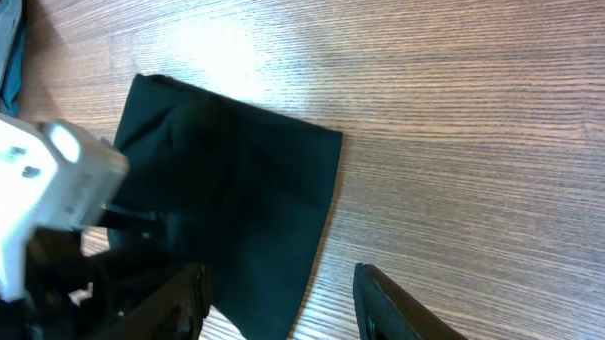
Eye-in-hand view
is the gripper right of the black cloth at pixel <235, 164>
yep
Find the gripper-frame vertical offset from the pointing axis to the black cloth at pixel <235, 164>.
5.1 cm down
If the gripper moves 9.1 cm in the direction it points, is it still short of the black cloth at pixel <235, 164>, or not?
yep
